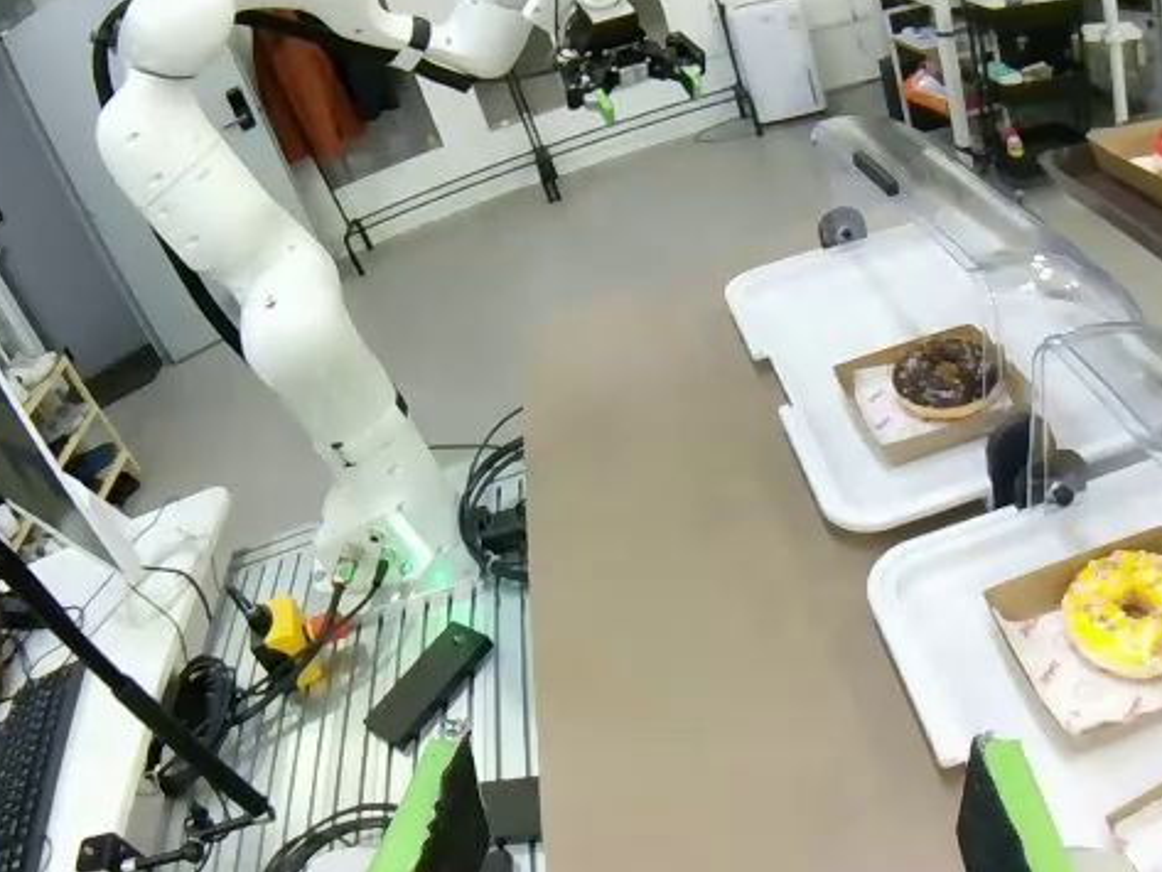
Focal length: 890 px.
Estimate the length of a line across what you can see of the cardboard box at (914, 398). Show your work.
Actual span: about 15.0 cm
Opposite edges: (853, 419), (1014, 366)
Span in the image = sqrt((1014 - 853)^2 + (419 - 366)^2) = 169 px
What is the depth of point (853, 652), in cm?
60.2
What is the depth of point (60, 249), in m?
3.469
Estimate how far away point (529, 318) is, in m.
3.003
